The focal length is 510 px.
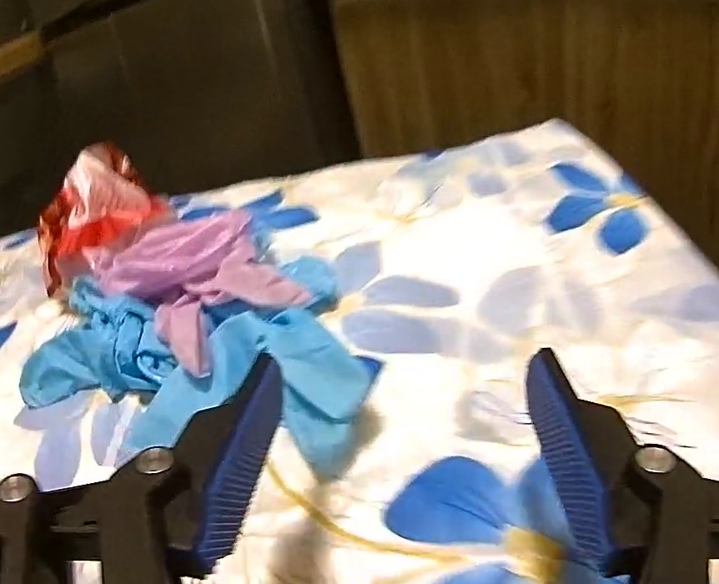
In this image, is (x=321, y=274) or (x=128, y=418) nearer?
(x=128, y=418)

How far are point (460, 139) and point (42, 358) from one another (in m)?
0.707

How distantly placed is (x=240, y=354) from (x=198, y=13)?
0.704 meters

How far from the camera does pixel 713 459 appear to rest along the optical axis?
0.140 meters

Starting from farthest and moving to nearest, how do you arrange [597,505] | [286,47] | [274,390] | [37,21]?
[37,21] → [286,47] → [274,390] → [597,505]

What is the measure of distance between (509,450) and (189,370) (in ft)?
0.381

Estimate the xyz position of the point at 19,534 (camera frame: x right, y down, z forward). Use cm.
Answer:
(-5.3, 3.9, 5.9)

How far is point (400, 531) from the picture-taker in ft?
0.474

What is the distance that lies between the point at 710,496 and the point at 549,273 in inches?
7.52

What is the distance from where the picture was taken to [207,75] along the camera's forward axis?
757mm

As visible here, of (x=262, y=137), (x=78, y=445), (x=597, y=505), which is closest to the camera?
(x=597, y=505)

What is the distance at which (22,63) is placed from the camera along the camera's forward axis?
944 mm

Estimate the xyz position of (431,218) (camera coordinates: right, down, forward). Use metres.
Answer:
(0.044, -0.045, 0.309)

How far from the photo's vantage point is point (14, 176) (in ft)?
3.454

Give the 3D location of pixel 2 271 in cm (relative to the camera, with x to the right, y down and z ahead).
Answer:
(-30.0, -0.8, 34.9)

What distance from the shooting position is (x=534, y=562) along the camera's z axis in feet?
0.423

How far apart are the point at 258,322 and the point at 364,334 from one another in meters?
0.052

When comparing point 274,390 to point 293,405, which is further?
point 293,405

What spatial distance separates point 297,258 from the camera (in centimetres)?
28.2

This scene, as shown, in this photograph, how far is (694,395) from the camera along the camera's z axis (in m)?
0.163

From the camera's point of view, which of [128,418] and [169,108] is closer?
[128,418]

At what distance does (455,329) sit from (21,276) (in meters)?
0.324

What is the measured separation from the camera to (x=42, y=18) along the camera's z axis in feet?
2.867
